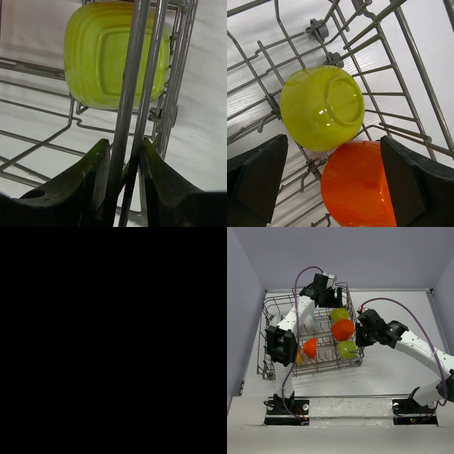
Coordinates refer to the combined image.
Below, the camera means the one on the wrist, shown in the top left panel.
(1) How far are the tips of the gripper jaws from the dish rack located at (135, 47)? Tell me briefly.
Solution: The dish rack located at (135, 47) is located 0.065 meters from the end effector's fingertips.
